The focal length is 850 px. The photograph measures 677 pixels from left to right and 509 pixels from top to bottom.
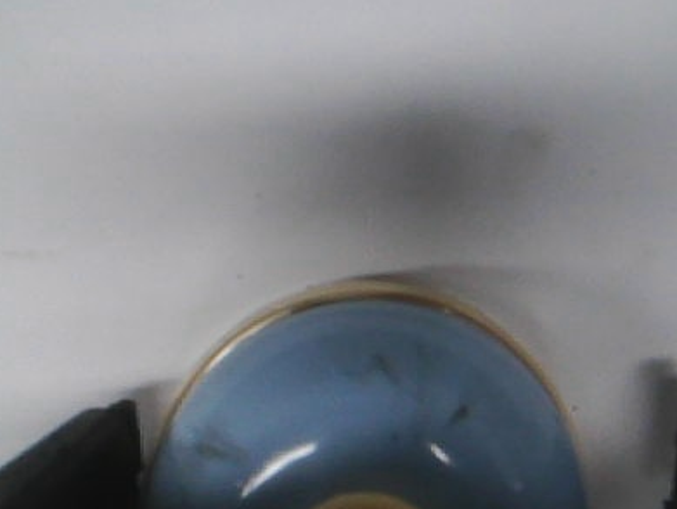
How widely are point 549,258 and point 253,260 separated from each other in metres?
0.044

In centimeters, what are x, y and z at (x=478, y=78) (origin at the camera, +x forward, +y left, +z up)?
(12.6, -2.1, 2.6)

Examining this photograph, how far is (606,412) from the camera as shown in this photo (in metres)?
0.125

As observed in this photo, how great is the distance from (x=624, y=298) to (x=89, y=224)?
0.079 meters

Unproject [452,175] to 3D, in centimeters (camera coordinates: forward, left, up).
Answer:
(12.6, -1.7, 1.2)

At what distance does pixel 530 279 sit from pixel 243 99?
0.050 meters

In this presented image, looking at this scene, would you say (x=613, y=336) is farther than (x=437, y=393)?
Yes

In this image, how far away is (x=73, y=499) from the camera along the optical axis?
9.2 centimetres

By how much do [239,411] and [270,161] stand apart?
0.144ft

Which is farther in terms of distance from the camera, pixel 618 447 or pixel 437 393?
pixel 618 447

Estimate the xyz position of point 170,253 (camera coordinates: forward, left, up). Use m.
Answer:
(0.127, 0.024, 0.000)

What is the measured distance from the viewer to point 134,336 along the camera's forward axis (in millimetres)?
127

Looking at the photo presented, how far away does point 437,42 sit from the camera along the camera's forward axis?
0.414ft

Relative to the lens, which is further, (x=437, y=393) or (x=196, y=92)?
(x=196, y=92)

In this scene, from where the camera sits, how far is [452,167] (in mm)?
126

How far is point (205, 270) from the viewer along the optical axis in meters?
0.127

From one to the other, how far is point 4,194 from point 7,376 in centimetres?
2.6

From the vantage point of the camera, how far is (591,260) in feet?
0.410

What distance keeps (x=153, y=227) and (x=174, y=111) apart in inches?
0.68

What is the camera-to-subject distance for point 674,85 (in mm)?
125

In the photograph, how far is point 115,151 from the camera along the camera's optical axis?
0.127 m
